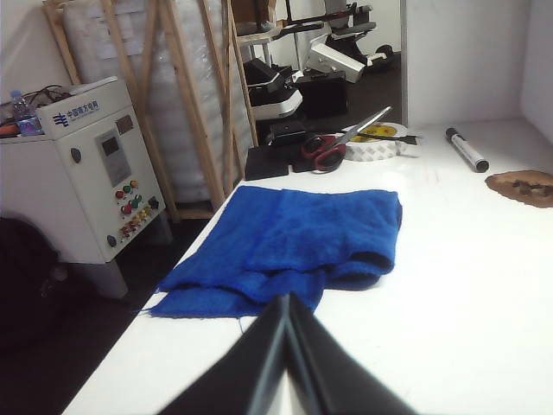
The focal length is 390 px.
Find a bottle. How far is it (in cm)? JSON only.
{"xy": [26, 117], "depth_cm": 150.6}
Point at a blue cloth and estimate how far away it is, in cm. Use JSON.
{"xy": [277, 242], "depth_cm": 40.7}
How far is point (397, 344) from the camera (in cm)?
30.2
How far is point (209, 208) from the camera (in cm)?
244.8
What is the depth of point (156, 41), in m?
1.88
